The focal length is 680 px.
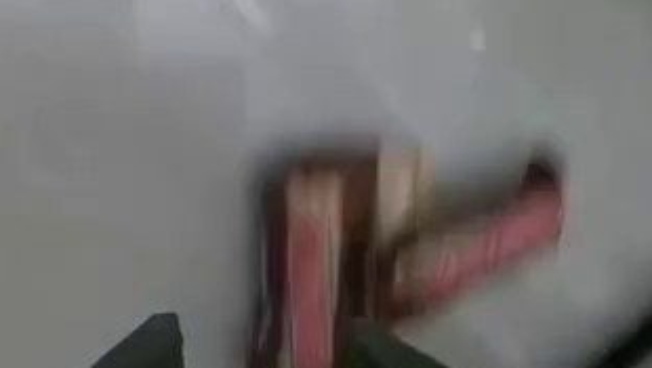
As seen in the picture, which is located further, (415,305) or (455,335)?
(455,335)

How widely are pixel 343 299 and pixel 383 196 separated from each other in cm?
3.8

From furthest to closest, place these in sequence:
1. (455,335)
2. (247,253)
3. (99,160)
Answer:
(455,335), (247,253), (99,160)

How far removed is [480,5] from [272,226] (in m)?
0.105

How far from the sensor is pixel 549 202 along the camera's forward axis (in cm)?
26.0

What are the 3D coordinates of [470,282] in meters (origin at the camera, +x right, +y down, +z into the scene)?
(0.050, 0.035, 0.253)

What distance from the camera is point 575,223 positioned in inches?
11.26

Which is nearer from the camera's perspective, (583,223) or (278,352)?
(278,352)

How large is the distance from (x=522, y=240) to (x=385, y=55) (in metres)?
0.081

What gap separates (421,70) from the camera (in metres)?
0.251

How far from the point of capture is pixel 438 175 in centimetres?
26.2

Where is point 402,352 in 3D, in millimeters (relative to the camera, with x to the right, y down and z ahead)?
(10, 23, 95)

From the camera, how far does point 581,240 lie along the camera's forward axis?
0.288 m

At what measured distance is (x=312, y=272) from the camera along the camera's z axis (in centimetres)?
23.2

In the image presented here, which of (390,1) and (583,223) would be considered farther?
(583,223)

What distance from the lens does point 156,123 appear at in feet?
0.735

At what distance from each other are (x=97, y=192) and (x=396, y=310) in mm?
112

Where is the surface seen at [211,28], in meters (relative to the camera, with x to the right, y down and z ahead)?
(-0.038, -0.051, 0.223)

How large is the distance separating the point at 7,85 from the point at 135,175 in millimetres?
51

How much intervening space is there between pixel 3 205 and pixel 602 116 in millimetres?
220

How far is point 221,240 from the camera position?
0.789 ft

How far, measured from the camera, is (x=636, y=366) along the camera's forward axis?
0.295 metres

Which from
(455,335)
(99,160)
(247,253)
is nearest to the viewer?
(99,160)
